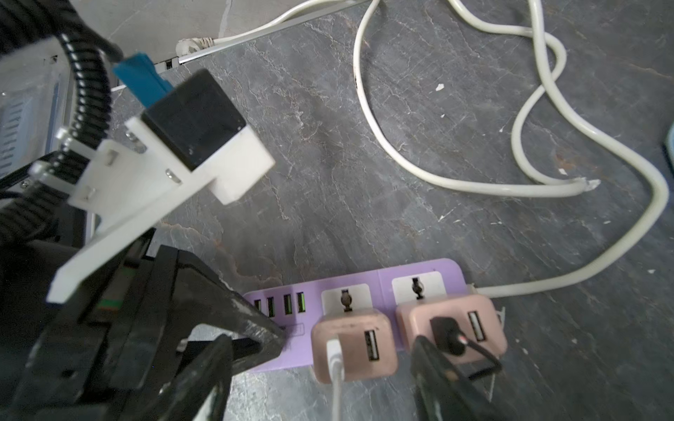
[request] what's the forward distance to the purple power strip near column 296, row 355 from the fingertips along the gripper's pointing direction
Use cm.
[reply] About 3.5 cm, forward only.
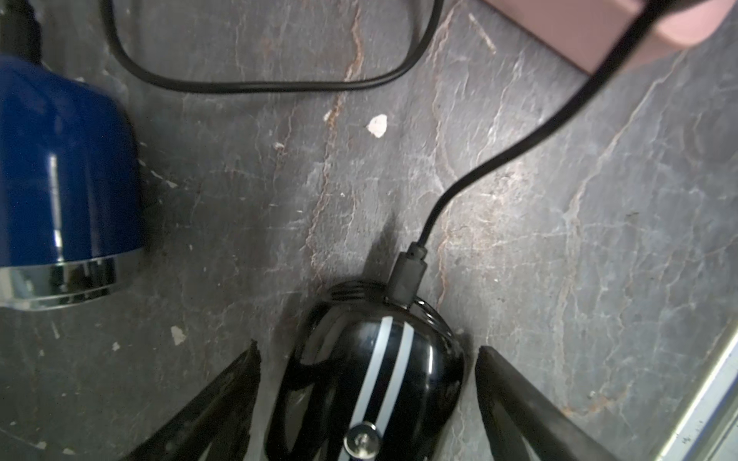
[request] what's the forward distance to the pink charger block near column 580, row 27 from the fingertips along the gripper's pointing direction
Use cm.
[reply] About 2.7 cm, forward only.
